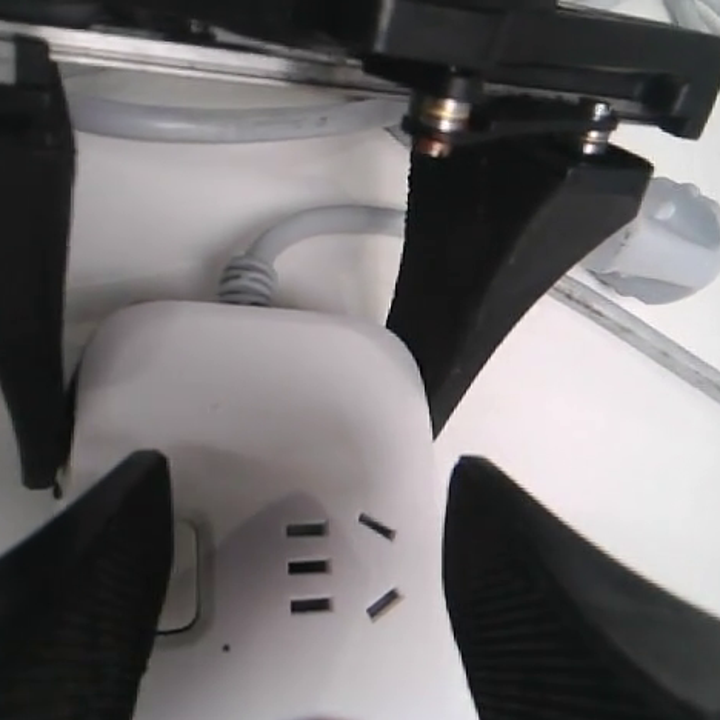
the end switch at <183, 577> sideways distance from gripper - 2.1 cm left
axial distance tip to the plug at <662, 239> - 9.5 cm
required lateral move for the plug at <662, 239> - right
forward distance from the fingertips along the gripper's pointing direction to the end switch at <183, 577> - 0.6 cm
